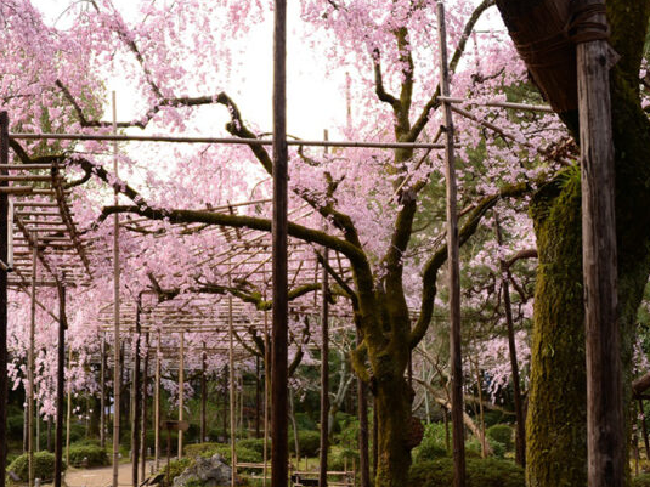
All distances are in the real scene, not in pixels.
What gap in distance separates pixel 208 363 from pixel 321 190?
1959 centimetres

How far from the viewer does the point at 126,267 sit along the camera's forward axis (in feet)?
50.2

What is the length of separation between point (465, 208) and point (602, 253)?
11243 mm

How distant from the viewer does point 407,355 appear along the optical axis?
13.8 m

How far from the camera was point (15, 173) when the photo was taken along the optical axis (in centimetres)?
1057

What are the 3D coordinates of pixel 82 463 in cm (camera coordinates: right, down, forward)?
(-763, 691, 2599)

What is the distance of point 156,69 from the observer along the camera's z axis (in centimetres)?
1360

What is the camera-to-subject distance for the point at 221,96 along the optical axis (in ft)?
42.1

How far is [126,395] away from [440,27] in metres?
30.5

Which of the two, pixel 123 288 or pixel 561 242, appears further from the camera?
pixel 123 288

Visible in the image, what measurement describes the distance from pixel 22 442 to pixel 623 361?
90.0 feet

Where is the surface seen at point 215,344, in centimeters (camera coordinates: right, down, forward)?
(-357, 330, 2746)

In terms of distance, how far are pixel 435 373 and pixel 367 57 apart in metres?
15.2

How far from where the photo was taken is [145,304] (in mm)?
17641

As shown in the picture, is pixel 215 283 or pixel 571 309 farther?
pixel 215 283

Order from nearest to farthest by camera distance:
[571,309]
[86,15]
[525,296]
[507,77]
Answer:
[571,309] < [86,15] < [507,77] < [525,296]

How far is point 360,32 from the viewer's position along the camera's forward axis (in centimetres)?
1437

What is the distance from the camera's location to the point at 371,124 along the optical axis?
17.0 metres

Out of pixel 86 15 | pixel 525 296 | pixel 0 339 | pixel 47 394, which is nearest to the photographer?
pixel 0 339

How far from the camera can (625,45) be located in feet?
18.6

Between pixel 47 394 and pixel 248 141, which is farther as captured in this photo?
pixel 47 394

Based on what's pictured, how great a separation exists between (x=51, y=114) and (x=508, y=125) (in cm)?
824

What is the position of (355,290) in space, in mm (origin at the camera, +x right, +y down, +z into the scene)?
(536, 856, 15252)
